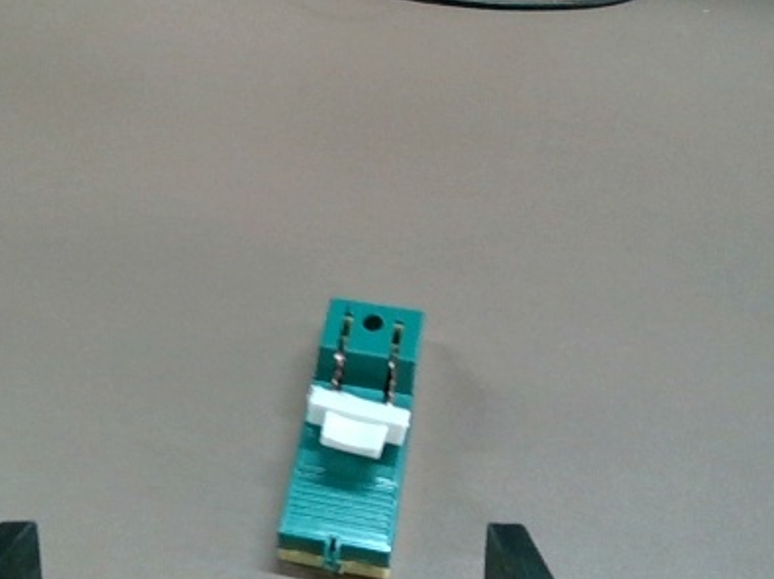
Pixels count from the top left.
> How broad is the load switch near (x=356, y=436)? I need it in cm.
Around 4.4 centimeters
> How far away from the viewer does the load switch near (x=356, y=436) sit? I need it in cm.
Around 28.2 centimeters
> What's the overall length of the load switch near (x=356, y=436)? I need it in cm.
Around 10.8 centimeters
